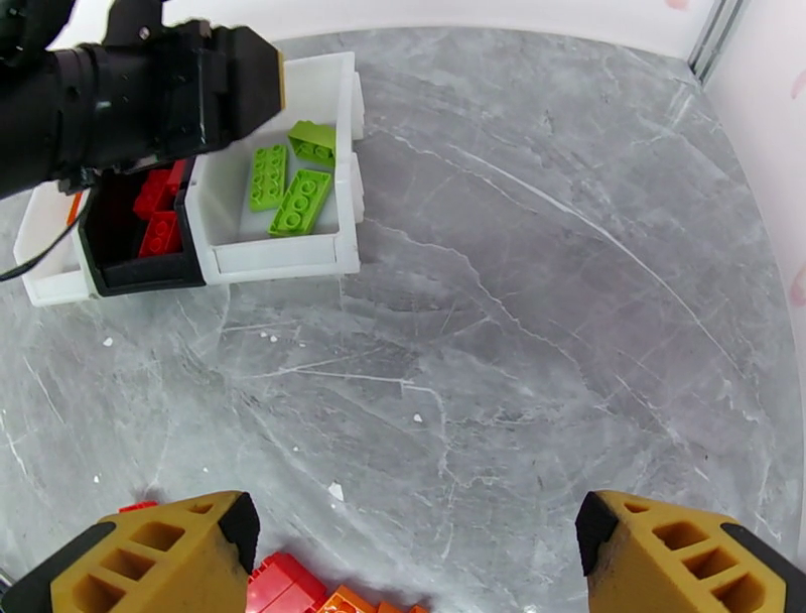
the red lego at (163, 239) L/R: Left
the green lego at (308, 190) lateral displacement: 9 cm to the left
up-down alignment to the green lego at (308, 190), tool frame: 2 cm up
